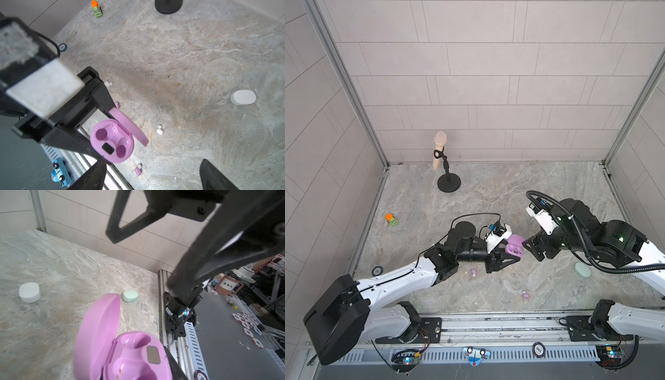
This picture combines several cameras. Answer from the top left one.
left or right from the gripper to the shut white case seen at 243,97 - right
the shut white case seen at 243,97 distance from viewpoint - 31.8 cm
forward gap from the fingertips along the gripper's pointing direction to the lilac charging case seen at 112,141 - 3.9 cm
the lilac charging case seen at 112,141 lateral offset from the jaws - left by 4.5 cm
